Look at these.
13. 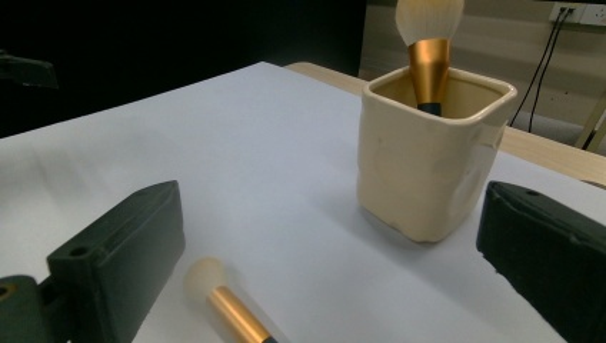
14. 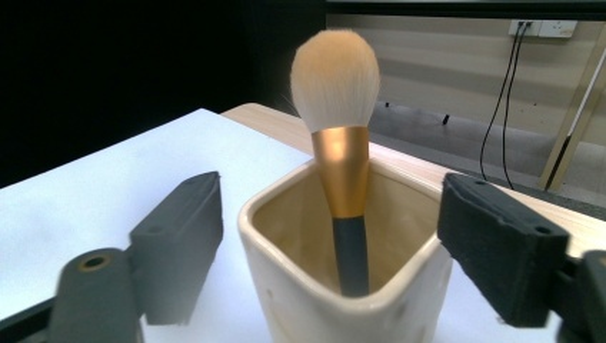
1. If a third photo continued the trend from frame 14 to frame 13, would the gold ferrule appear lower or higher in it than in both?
Higher
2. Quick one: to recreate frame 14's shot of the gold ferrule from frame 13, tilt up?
Yes
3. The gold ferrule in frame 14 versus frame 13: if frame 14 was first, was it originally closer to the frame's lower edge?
Yes
